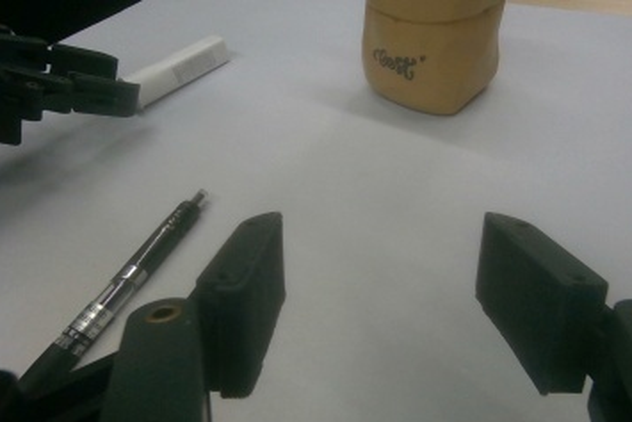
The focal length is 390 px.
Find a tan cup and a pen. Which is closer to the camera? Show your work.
Tan cup: at (429, 38), depth ≈ 20.5 cm
Pen: at (57, 360), depth ≈ 15.5 cm
Depths: 15.5 < 20.5
Closer to the camera: pen
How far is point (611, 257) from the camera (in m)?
0.16
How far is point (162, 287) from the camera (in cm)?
18.4
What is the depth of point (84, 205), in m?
0.23
